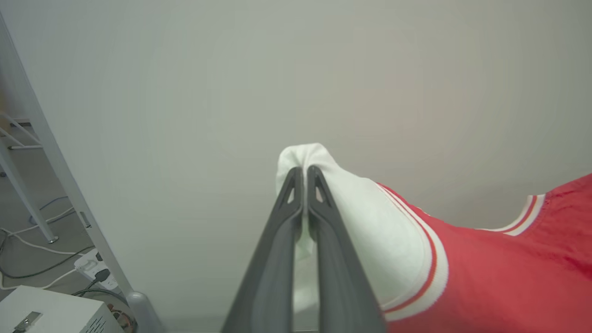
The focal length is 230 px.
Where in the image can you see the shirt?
[486, 277]

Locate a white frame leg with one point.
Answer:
(24, 196)

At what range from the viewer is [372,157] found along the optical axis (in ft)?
1.117
